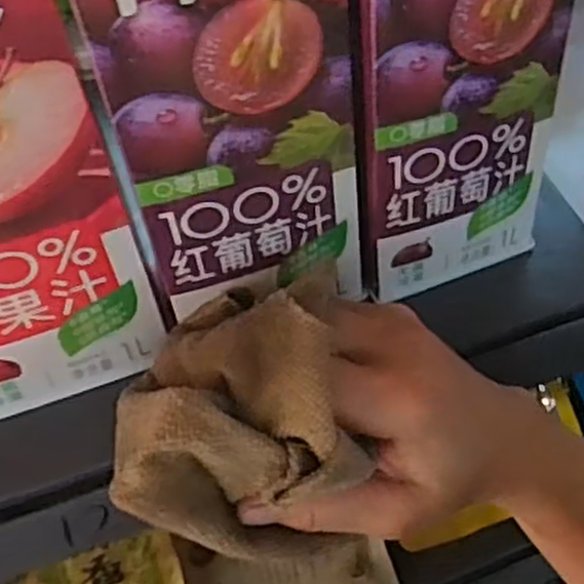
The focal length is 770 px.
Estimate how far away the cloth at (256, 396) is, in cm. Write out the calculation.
Edge pixels: (251, 285), (251, 561)
Actual size ≈ 10.3 cm
Size in pixels = 561 − 285 = 276 px
Depth = focal length × actual size / size in pixels = 770 × 10.3 / 276 = 28.7 cm
